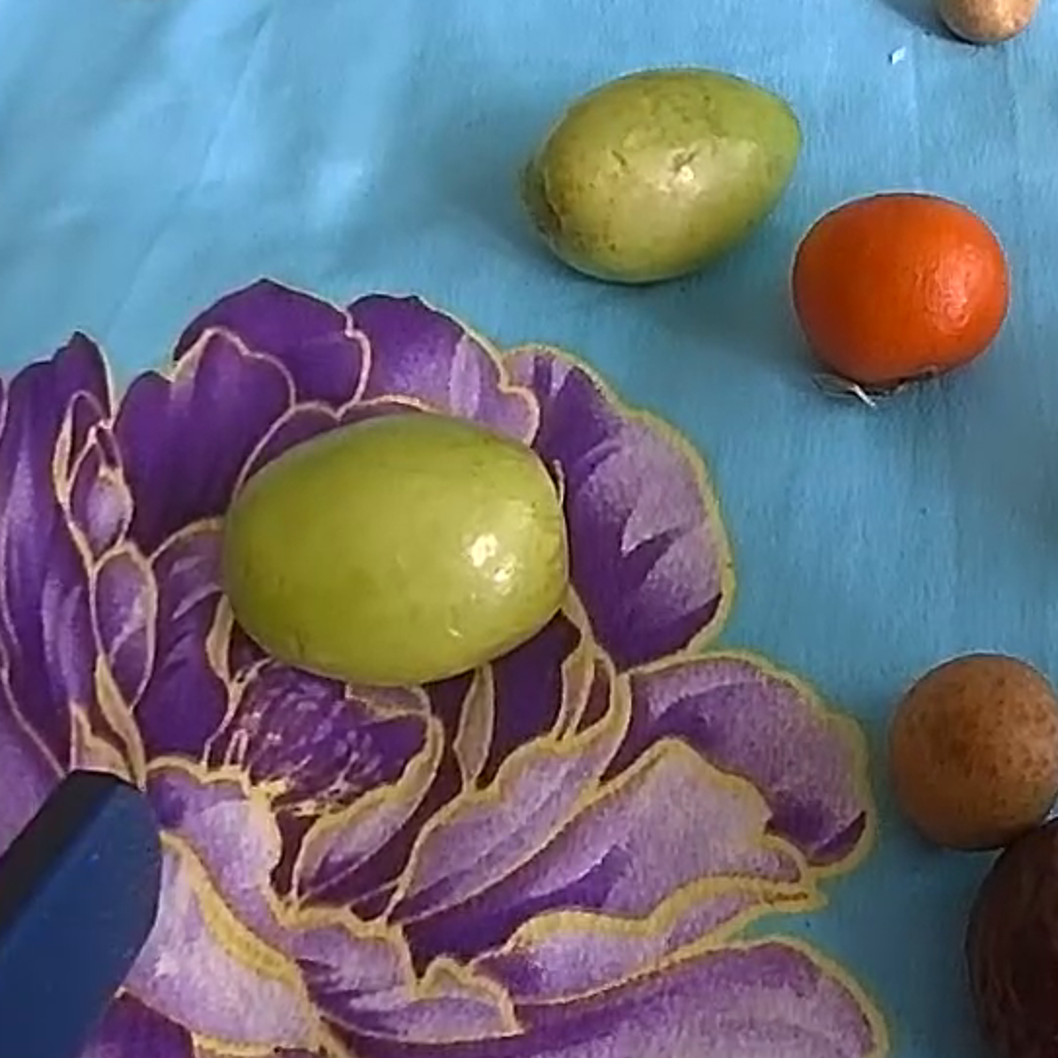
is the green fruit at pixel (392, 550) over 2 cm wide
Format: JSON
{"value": true}
